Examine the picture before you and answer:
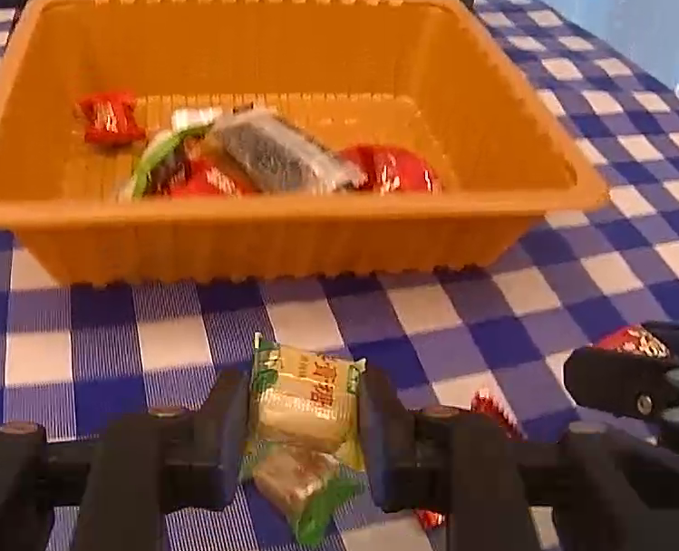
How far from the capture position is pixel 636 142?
44.8 cm

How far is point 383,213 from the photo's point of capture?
0.252 m

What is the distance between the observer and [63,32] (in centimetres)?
35.6

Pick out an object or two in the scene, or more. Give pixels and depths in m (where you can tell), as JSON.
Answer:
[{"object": "red candy", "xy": [493, 410]}, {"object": "orange tray", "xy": [235, 252], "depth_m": 0.276}, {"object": "green-wrapped candy", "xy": [312, 488], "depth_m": 0.212}]

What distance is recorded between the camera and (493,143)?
0.349m

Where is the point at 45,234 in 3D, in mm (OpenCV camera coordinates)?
(-113, -15, 244)

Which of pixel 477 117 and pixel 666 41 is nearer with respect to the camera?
pixel 477 117

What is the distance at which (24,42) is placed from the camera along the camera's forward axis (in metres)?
0.308

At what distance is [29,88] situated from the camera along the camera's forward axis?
0.300 m

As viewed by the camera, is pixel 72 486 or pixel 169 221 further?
pixel 169 221

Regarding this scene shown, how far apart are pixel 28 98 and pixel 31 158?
3.4 centimetres

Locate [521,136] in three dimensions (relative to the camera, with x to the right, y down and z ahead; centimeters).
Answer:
(9.3, -6.9, 32.9)

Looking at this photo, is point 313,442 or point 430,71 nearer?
point 313,442

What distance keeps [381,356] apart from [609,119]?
0.300 m

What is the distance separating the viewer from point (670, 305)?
0.323 m

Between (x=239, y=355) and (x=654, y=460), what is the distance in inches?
7.99

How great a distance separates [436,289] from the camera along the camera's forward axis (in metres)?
0.313

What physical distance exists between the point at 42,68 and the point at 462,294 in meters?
0.247
